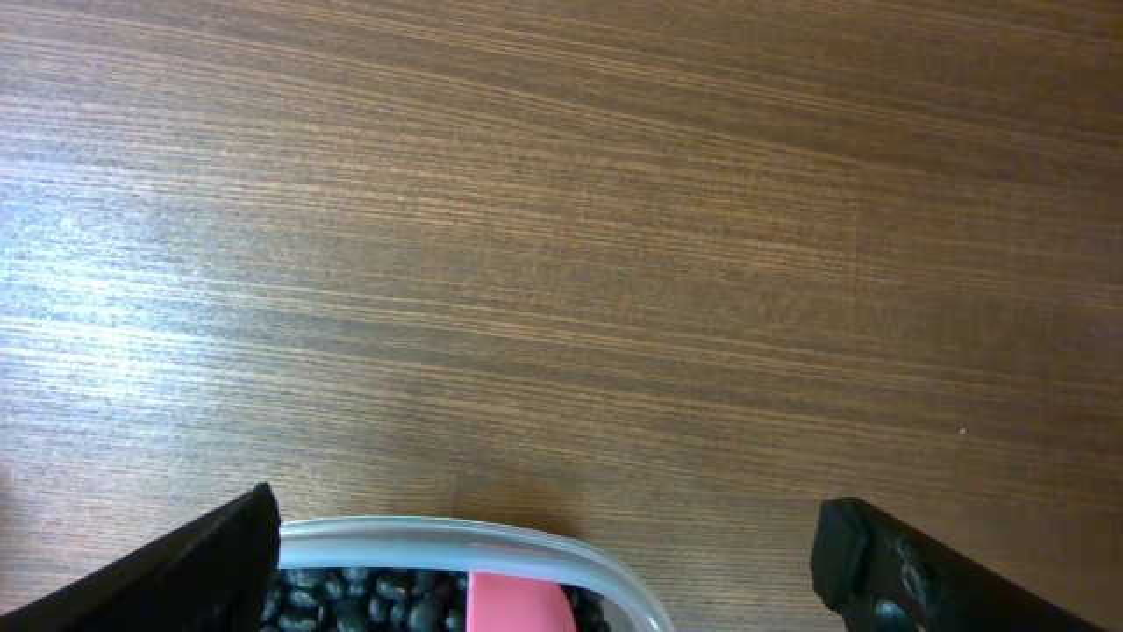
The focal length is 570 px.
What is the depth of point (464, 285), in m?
0.24
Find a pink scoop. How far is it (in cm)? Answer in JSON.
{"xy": [516, 604], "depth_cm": 17.2}
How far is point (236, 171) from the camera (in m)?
0.24
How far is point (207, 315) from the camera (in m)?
0.24
